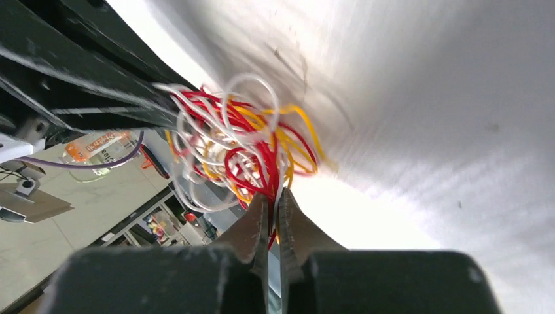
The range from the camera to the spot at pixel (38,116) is 15 centimeters.
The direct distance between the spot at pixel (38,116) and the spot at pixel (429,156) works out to 19 centimeters.
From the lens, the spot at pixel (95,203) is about 256 centimeters away.
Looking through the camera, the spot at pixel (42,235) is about 228 centimeters away.
